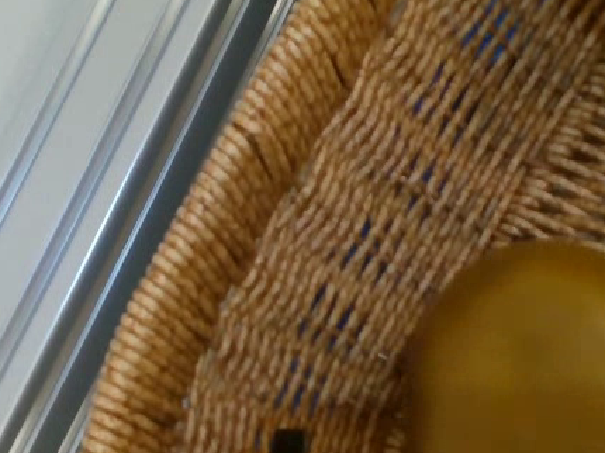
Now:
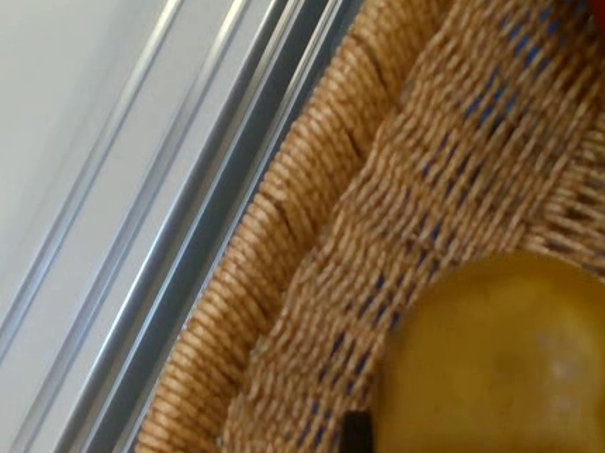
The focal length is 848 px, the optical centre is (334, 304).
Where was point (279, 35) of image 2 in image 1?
out of view
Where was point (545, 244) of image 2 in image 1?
[547, 189]
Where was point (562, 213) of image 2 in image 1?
[566, 154]
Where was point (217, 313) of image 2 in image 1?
[181, 259]
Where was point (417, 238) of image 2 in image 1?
[407, 180]
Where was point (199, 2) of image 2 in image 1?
out of view
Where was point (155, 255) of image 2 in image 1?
[123, 199]
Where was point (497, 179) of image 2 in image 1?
[496, 116]
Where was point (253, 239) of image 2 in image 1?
[223, 177]
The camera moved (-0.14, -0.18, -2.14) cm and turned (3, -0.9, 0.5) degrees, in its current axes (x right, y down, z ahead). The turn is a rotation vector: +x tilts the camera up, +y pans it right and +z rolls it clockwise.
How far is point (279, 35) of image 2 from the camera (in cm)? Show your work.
Match in image 1: out of view, so can't triangulate
Depth ~ 33.7 cm
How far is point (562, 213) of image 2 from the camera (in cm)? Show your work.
Match in image 1: (566, 154)
Lens distortion: small
Without the rotation = (566, 154) rotated by (-3, 0.9, -0.5) degrees = (577, 197)
Parallax in y = 197 - 213 = -16 px
Pixels from centre = 197 - 304 = -107 px
Depth = (focal length * move down - pixels from centre * move ahead) / parallax = (848 * (-0.18) - (-107) * (-2.14)) / (-16) = (-152.64 - 228.98) / (-16) = -381.62 / (-16) = 23.9 cm
